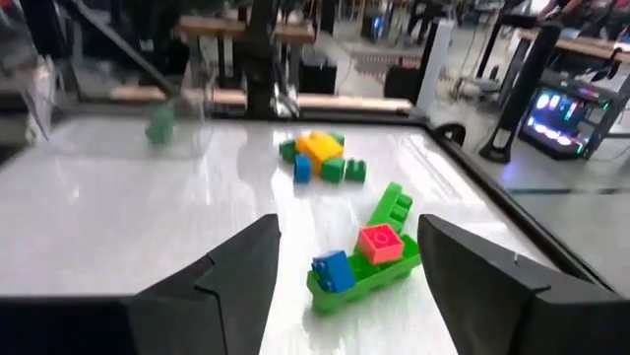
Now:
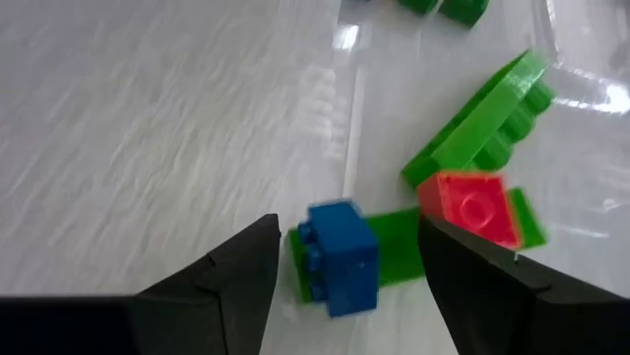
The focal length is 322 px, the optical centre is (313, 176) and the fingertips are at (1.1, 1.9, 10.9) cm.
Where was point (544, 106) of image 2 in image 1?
[409, 203]
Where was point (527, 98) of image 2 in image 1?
[398, 201]
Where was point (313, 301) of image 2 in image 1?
[326, 292]
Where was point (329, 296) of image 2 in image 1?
[336, 289]
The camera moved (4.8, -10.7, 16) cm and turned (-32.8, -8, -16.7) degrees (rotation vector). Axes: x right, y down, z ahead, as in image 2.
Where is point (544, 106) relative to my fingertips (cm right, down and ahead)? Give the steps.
Match in image 1: (409, 203)
Lens distortion: small
Without the rotation = (409, 203) rotated by (32.8, 8, 16.7) degrees = (490, 44)
Parallax in y = 44 - 106 = -62 px
Pixels from centre = 44 - 176 = -132 px
Depth = (focal length × move down - pixels from centre × move ahead) / parallax = (322 × (-10.7) - (-132) × 16) / (-62) = (-3445.4 - (-2112)) / (-62) = -1333.4 / (-62) = 21.5 cm
Right of the camera ≈ 15.6 cm
Down from the camera ≈ -4.8 cm
From the fingertips = (right, down, depth) - fingertips = (15.6, -4.8, 21.5) - (1.1, 1.9, 10.9) = (14.5, -6.7, 10.6) cm
Between the fingers? no
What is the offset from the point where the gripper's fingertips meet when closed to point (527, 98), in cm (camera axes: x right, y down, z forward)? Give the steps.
Match in image 1: (398, 201)
Lens distortion: small
Without the rotation = (398, 201) rotated by (32.8, 8, 16.7) degrees = (478, 38)
Parallax in y = 38 - 98 = -60 px
Pixels from centre = 38 - 176 = -138 px
Depth = (focal length × move down - pixels from centre × move ahead) / parallax = (322 × (-10.7) - (-138) × 16) / (-60) = (-3445.4 - (-2208)) / (-60) = -1237.4 / (-60) = 20.6 cm
Right of the camera ≈ 13.8 cm
Down from the camera ≈ -5.1 cm
From the fingertips = (right, down, depth) - fingertips = (13.8, -5.1, 20.6) - (1.1, 1.9, 10.9) = (12.7, -7.0, 9.7) cm
Between the fingers? no
